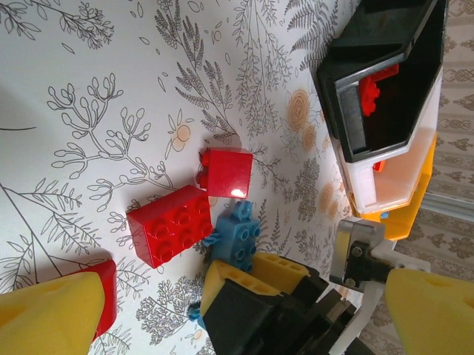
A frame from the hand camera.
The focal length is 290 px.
1. Shifting the gripper to the camera's right: is that moving closer to the red lego located at [167, 225]?
no
2. If the red lego located at [167, 225] were turned to face the short blue brick located at [239, 229], would it be facing to the right or left in the photo?
right
